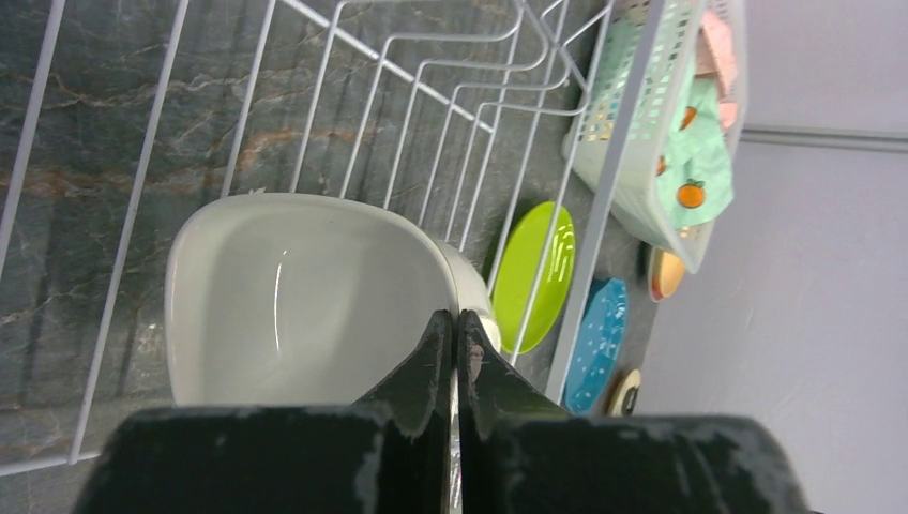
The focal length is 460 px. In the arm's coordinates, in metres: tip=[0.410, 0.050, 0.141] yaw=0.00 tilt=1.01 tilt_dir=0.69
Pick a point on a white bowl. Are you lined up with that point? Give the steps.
White bowl: at (311, 281)
Going straight down, the gripper lands at: (370, 287)
Gap right in the image ≈ -0.011 m
Gap up in the image ≈ 0.001 m
Image right, in the arm's axes = (cos(yaw), sin(yaw)) = (cos(0.00), sin(0.00)) = (1.000, 0.000)
Image up, in the arm's axes = (-sin(yaw), cos(yaw)) = (0.000, 1.000)
Move = gap right * image right + gap up * image up = -0.011 * (1.000, 0.000) + 0.001 * (0.000, 1.000) = (-0.011, 0.001) m
Target = tip + move = (0.410, 0.050) + (-0.011, 0.001) = (0.399, 0.051) m
Distance to move = sqrt((-0.011)^2 + 0.001^2) = 0.011 m
Lined up (within 0.02 m)? 0.011 < 0.02, so yes
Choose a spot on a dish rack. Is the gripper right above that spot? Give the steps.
Dish rack: at (392, 134)
Going straight down, the gripper lands at: (370, 287)
Gap right in the image ≈ 0.098 m
Gap up in the image ≈ 0.049 m
Image right, in the arm's axes = (cos(yaw), sin(yaw)) = (cos(0.00), sin(0.00)) = (1.000, 0.000)
Image up, in the arm's axes = (-sin(yaw), cos(yaw)) = (0.000, 1.000)
Move = gap right * image right + gap up * image up = 0.098 * (1.000, 0.000) + 0.049 * (0.000, 1.000) = (0.098, 0.049) m
Target = tip + move = (0.410, 0.050) + (0.098, 0.049) = (0.508, 0.099) m
Distance to move = sqrt(0.098^2 + 0.049^2) = 0.110 m
Lined up (within 0.02 m)? 0.110 >= 0.02, so no
